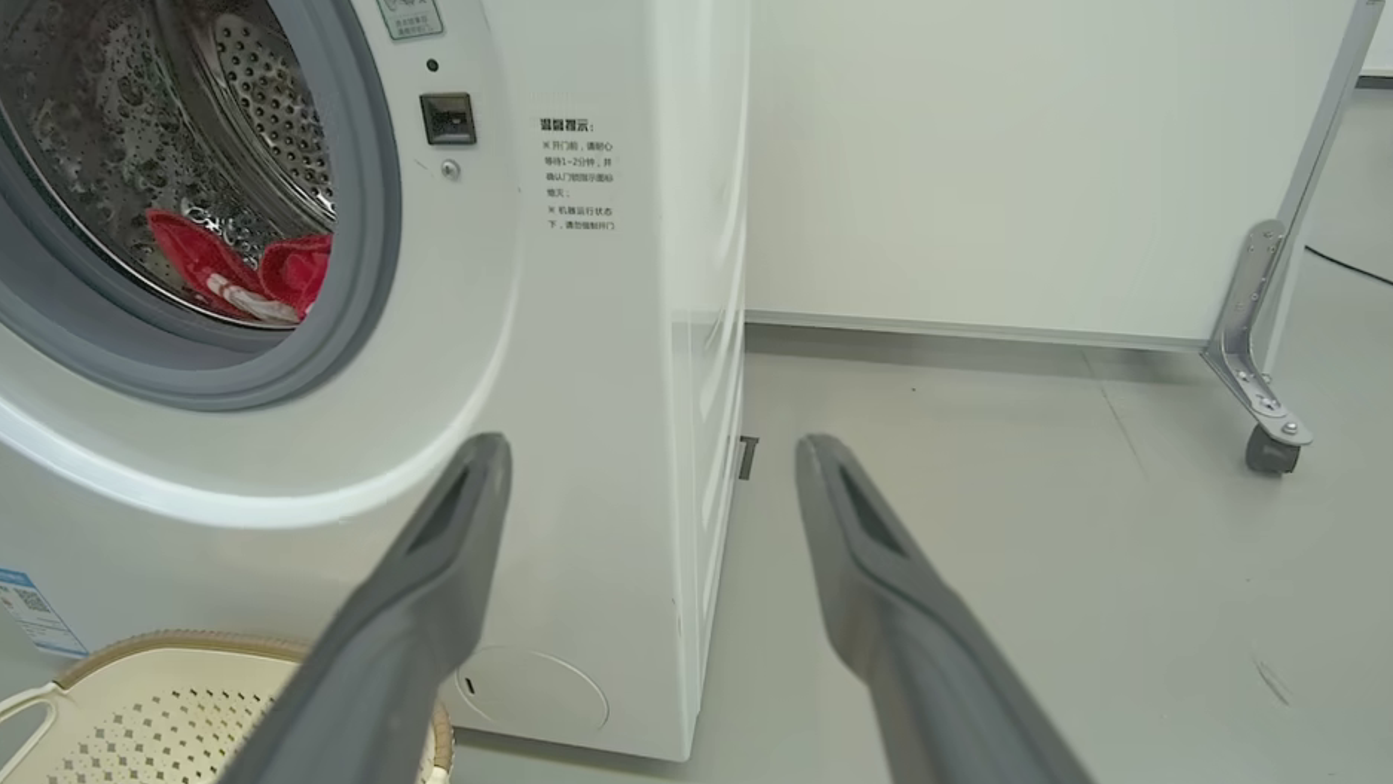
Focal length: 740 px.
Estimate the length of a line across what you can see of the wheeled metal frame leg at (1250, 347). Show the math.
True size ~ 22.5 cm
Opposite edges: (1239, 256), (1266, 471)
Size in the image = sqrt((1266 - 1239)**2 + (471 - 256)**2) = 217 px
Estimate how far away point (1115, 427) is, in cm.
80.9
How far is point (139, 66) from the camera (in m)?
0.590
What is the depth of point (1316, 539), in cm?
64.7
